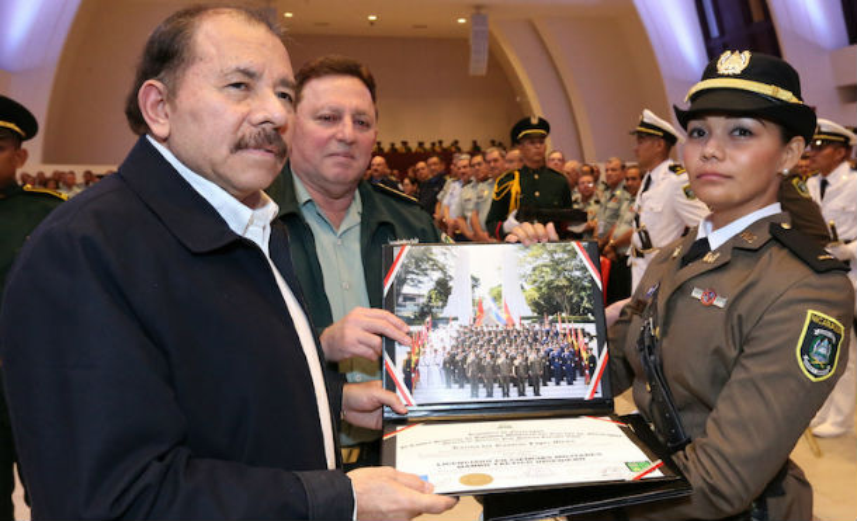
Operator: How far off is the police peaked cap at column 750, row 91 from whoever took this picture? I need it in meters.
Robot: Approximately 1.41 m.
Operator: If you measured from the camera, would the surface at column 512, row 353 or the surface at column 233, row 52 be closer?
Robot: The surface at column 233, row 52 is nearer the lens.
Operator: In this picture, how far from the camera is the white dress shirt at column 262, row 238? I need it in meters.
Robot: About 1.26 m from the camera.
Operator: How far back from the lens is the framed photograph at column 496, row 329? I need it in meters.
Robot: It's about 1.40 m away.
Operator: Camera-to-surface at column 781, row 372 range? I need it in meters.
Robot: I'd estimate 1.28 m.
